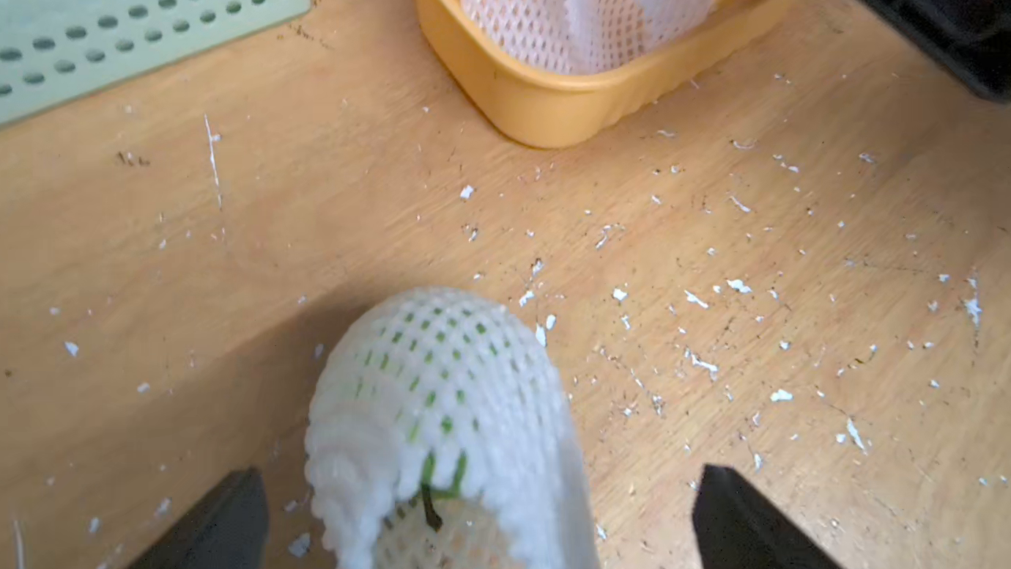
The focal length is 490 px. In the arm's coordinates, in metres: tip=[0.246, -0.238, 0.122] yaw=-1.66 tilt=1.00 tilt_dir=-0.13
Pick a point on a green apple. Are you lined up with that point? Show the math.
Green apple: at (445, 472)
Going straight down, the gripper lands at: (464, 500)
Gap right in the image ~ -0.006 m
Gap up in the image ~ 0.006 m
Image right, in the arm's axes = (cos(yaw), sin(yaw)) = (cos(-1.66), sin(-1.66)) = (-0.089, -0.996)
Image up, in the arm's axes = (-sin(yaw), cos(yaw)) = (0.996, -0.089)
Move = gap right * image right + gap up * image up = -0.006 * (-0.089, -0.996) + 0.006 * (0.996, -0.089) = (0.007, 0.005) m
Target = tip + move = (0.246, -0.238) + (0.007, 0.005) = (0.253, -0.233) m
Length of the move = sqrt(0.007**2 + 0.005**2) = 0.009 m
Lined up (within 0.02 m)? 0.009 < 0.02, so yes
